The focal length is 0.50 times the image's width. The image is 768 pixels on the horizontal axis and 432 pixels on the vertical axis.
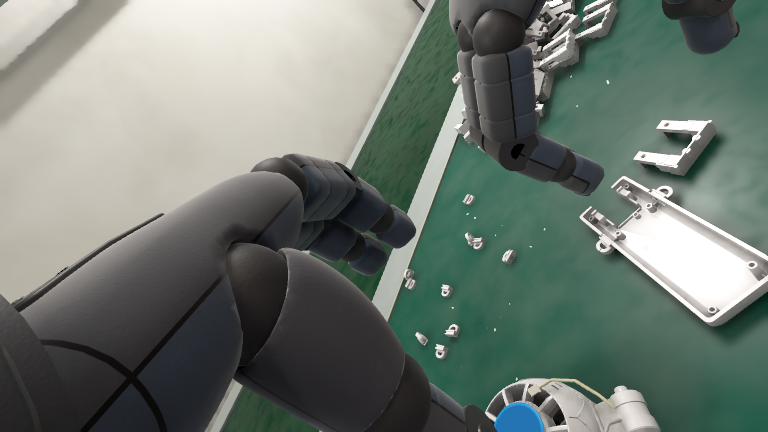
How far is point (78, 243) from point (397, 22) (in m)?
1.030

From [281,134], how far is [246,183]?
91.7 cm

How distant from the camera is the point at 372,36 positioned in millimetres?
1176

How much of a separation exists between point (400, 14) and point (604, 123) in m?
1.071

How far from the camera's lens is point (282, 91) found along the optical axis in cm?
98.7

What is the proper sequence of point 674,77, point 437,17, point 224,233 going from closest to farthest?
point 224,233 < point 674,77 < point 437,17

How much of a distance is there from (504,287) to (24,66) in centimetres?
91.2

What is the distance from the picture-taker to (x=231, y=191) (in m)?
0.088

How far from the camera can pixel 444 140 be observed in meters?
0.598

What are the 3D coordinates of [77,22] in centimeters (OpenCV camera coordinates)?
(-60.3, -38.1, 77.8)

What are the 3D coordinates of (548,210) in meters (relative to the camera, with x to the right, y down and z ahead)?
(0.145, -0.005, 0.348)

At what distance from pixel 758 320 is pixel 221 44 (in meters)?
1.028

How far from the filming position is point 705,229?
232mm

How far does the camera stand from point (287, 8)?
103.8 centimetres

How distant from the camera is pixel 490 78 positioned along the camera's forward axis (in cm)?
14.0

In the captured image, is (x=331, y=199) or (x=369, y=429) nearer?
(x=369, y=429)

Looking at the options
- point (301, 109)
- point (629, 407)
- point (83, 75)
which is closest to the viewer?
point (629, 407)

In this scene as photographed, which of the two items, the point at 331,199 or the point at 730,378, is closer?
the point at 331,199

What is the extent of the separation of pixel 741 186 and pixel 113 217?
89.0 centimetres

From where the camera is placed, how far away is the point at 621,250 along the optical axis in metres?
0.260

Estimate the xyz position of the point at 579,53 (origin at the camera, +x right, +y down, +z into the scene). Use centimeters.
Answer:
(21.8, -18.1, 44.1)

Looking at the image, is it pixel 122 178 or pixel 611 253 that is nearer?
pixel 611 253

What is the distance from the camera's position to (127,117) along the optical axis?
794mm
